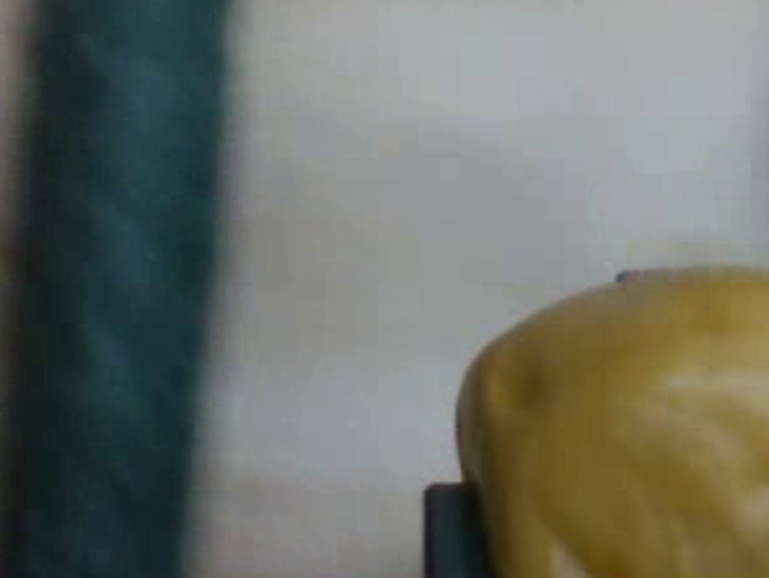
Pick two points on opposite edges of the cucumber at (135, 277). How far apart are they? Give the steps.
Actual size ≈ 3.5 cm
Endpoints: (10, 268), (214, 284)
Size in the image = sqrt((214 - 10)^2 + (284 - 268)^2) = 205 px
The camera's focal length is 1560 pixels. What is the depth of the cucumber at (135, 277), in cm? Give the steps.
Distance from the camera = focal length * actual size / size in the image = 1560 * 3.5 / 205 = 26.6 cm
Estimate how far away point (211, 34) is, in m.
0.284
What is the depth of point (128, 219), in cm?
26.7
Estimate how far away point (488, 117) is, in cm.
29.6
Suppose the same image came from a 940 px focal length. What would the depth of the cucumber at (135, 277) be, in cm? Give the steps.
Distance from the camera = focal length * actual size / size in the image = 940 * 3.5 / 205 = 16.0 cm
